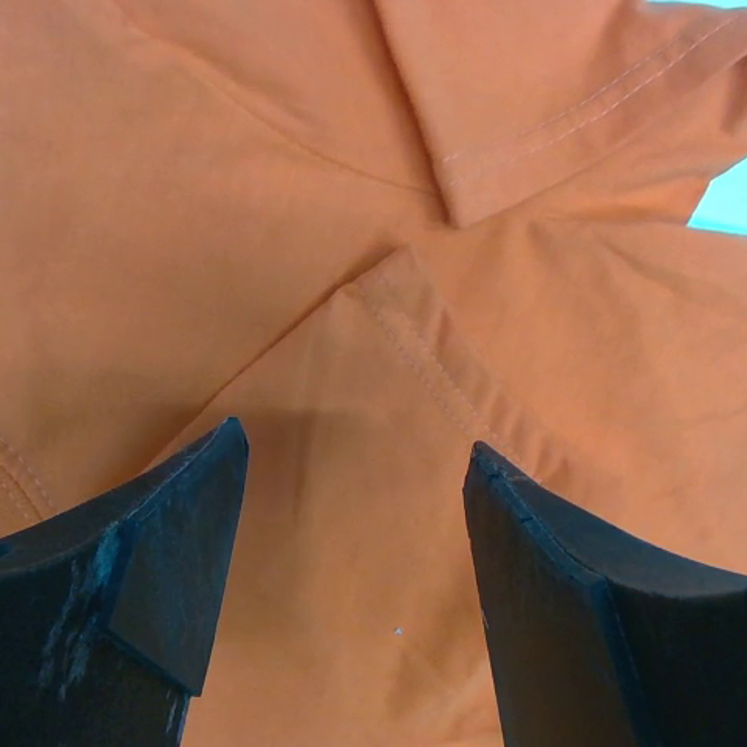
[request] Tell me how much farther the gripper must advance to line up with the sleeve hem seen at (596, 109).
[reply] Approx. 9.8 cm.
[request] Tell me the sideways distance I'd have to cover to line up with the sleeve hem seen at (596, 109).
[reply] 7.5 cm right.
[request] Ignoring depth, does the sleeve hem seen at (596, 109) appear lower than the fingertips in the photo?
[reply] No.
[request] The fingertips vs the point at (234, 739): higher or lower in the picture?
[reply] Higher.
